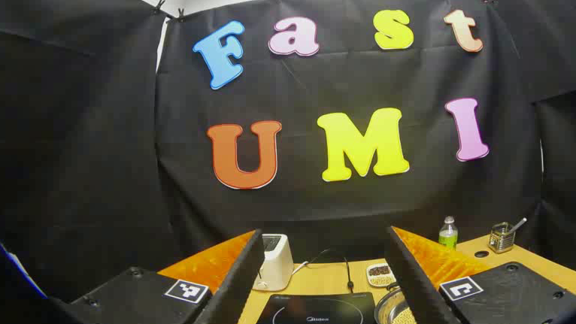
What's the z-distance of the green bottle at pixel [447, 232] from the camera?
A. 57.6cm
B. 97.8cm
A. 57.6cm
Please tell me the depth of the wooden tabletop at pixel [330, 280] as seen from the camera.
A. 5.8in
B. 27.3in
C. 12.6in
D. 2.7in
B. 27.3in
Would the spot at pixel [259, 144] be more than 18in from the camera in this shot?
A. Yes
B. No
A. Yes
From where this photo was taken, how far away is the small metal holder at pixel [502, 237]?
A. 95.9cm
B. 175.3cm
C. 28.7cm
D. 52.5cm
D. 52.5cm
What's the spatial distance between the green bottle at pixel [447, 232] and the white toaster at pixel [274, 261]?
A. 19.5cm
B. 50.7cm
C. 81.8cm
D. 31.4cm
B. 50.7cm
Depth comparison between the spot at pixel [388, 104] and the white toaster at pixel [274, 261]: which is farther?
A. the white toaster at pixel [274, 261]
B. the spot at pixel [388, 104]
B. the spot at pixel [388, 104]
